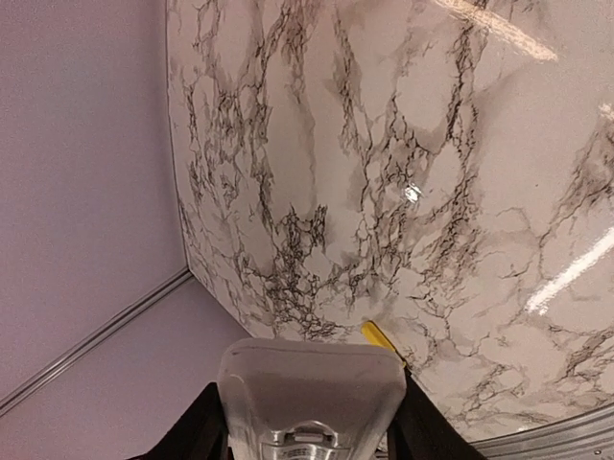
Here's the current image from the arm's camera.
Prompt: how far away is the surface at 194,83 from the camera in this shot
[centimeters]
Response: 40.4 centimeters from the camera.

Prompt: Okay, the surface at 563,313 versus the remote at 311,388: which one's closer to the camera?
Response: The remote at 311,388 is closest.

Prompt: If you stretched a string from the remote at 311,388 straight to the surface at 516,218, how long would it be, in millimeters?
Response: 217 millimeters or so.

